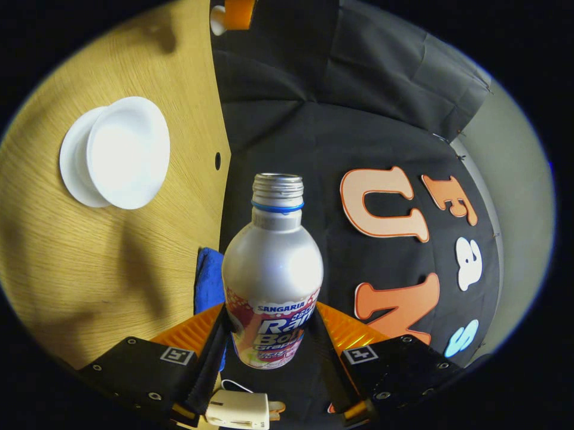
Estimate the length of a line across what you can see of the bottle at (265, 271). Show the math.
Physical span ≈ 5.4 cm
Edge pixels: (222, 271), (323, 271)
Span in the image = 323 − 222 = 101 px
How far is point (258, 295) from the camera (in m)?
0.09
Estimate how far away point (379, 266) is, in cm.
39.9
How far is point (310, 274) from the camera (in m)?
0.09
